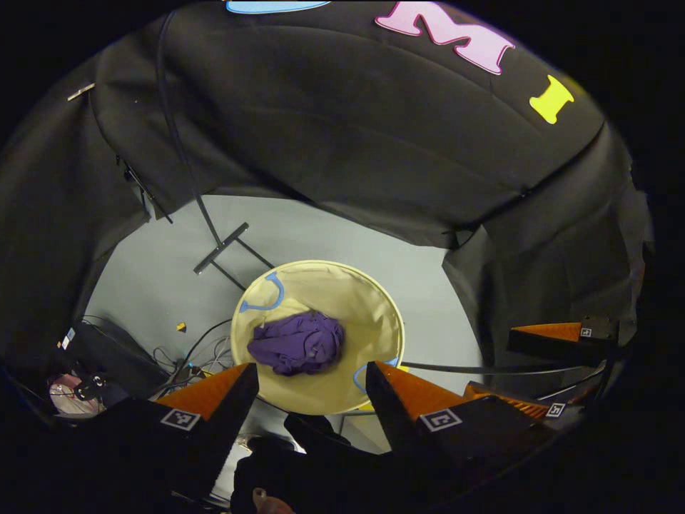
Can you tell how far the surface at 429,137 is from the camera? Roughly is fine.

Depth: 548mm.

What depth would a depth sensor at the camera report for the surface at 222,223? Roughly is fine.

805mm.

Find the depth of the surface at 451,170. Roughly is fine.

About 618mm from the camera.

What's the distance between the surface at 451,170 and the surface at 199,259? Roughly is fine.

About 959mm, straight-line.

